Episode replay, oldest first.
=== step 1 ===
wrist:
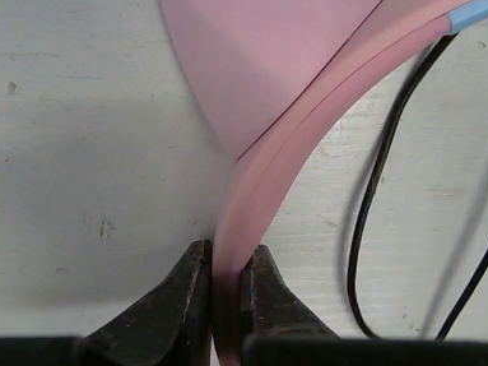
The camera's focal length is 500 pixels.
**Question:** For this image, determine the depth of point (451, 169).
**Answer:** The camera is 0.148 metres from point (451, 169).

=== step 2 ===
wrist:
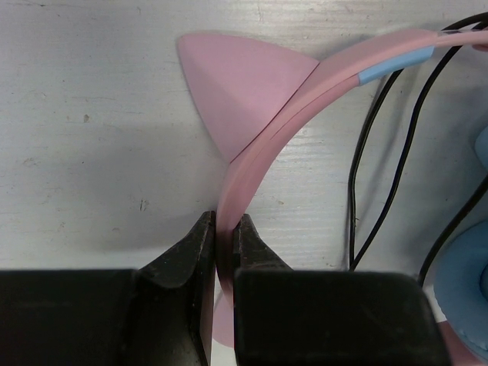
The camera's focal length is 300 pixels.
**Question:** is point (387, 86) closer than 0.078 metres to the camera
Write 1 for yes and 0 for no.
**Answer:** 0

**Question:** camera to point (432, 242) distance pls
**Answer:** Roughly 0.183 metres from the viewpoint.

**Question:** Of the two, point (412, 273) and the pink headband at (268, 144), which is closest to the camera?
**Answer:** The pink headband at (268, 144) is the nearer one.

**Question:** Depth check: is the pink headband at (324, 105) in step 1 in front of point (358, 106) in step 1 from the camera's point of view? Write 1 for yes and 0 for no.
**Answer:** 1

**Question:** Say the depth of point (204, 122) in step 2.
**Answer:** Roughly 0.123 metres from the viewpoint.

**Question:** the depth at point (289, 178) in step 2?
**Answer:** That's 0.148 metres.

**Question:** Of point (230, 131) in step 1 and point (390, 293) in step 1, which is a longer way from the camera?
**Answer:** Point (390, 293) in step 1 is more distant.

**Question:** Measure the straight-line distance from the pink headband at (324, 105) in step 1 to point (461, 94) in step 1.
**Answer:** I'd say 0.057 metres.

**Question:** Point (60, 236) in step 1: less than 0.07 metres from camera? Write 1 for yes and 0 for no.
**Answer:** 0

